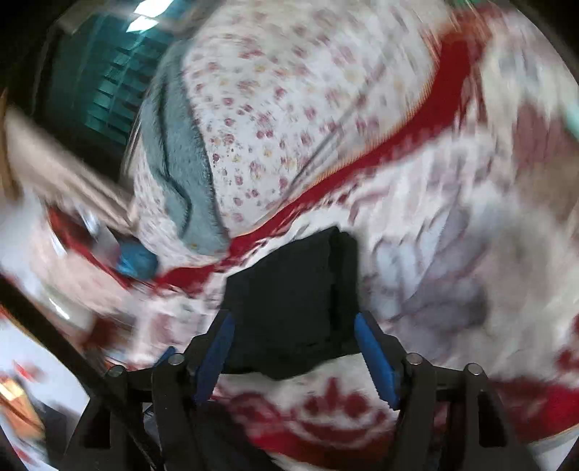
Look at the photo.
How big is the depth gap between the spot at (248, 395) and the spot at (305, 263) in meters? Just the number.
Answer: 0.054
Is the spot at (345, 74) or is the spot at (289, 300) the farther one from the camera?
Answer: spot at (345, 74)
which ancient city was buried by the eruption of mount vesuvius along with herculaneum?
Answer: pompeii
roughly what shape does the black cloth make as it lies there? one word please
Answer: rectangle
Give me the direct distance from the spot at (345, 74) to the spot at (289, 300). [meters] Just the number.
Answer: 0.438
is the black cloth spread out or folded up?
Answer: it's folded up into a compact bundle.
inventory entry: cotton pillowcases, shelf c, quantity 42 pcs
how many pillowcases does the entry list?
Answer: 42 pcs
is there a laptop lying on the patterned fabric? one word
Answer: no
